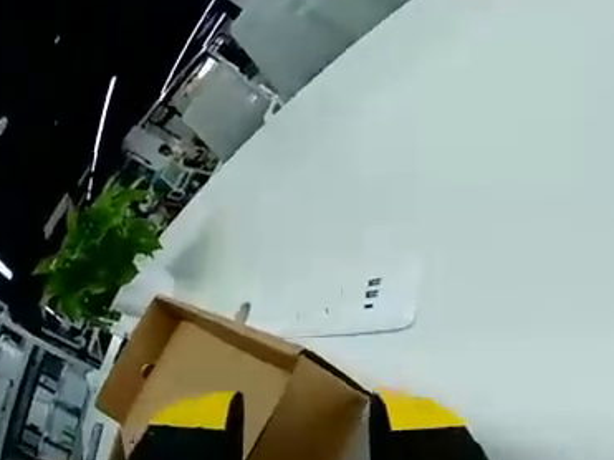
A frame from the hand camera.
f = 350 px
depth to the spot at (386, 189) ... 12.4 inches
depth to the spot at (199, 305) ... 23.3 inches
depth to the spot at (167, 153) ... 189.6 inches
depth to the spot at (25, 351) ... 68.0 inches
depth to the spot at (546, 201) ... 6.7 inches
